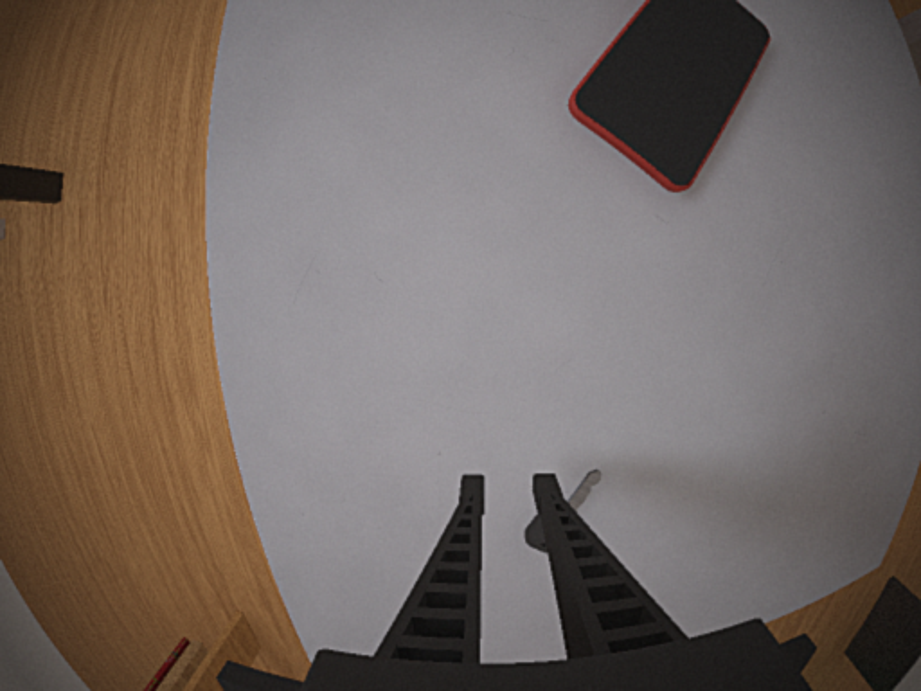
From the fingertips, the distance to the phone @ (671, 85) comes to 19.6 cm.
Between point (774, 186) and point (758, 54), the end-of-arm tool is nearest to point (774, 186).
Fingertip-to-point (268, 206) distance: 16.8 cm.
